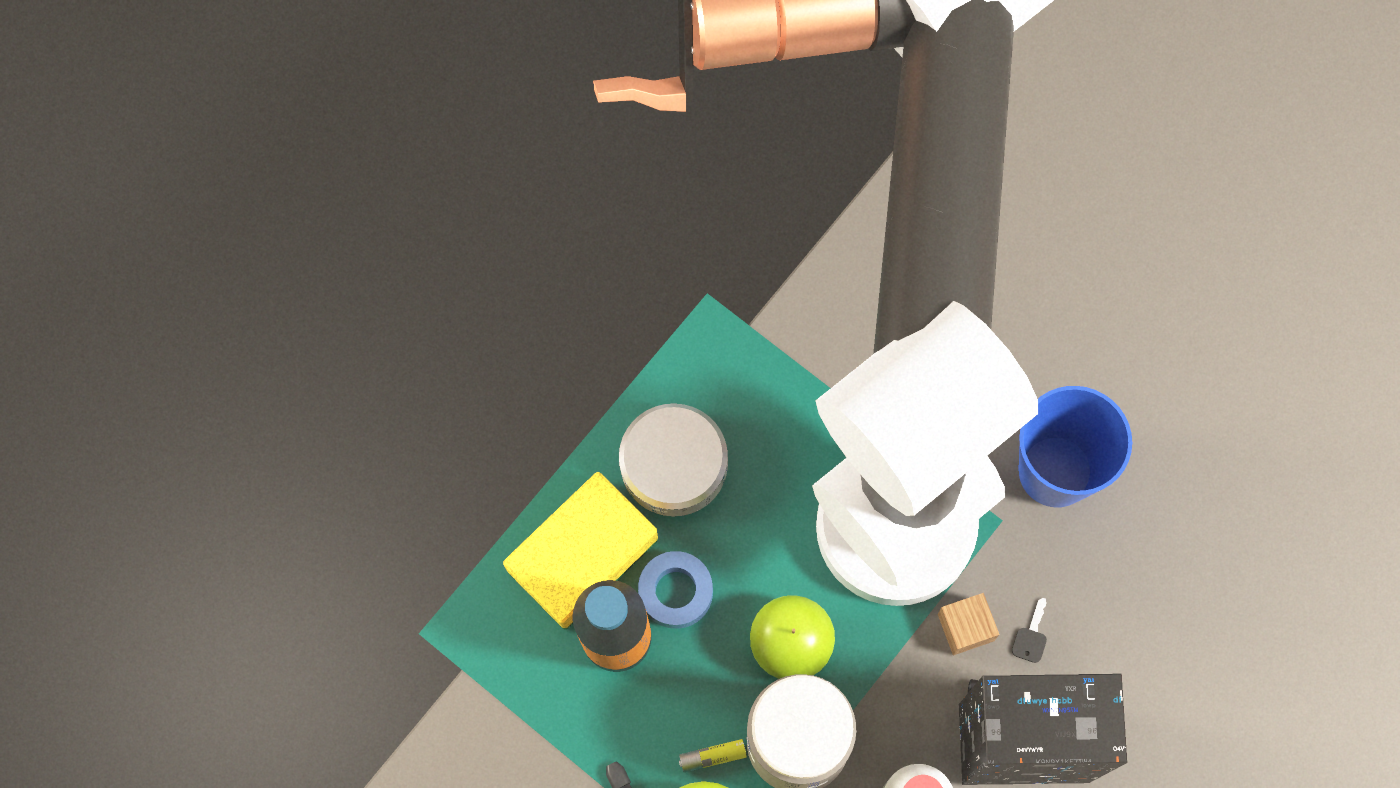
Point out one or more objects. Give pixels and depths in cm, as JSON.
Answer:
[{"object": "bottle", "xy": [612, 625], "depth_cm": 152.0}, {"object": "sponge", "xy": [580, 547], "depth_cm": 164.5}]

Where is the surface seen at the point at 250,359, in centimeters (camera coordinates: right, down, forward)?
(-54.7, -4.2, 260.1)

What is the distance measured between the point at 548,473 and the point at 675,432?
0.905 metres

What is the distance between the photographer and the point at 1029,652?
5.423ft

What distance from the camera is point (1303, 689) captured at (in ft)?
5.400

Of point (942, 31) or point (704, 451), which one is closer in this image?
point (942, 31)

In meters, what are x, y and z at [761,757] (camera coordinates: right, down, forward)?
(0.044, 0.261, 1.537)

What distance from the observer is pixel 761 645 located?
5.285ft

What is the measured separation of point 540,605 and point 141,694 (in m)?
1.002

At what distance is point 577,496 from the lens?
165.6 cm

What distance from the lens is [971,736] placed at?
1562mm

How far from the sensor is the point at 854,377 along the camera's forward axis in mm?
1325

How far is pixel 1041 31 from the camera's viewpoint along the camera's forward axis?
1.792 meters

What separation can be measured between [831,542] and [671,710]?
179mm

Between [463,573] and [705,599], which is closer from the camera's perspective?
[705,599]

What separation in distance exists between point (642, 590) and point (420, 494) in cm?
94.6

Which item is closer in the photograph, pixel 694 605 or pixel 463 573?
pixel 694 605

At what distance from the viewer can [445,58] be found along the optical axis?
2.700 meters
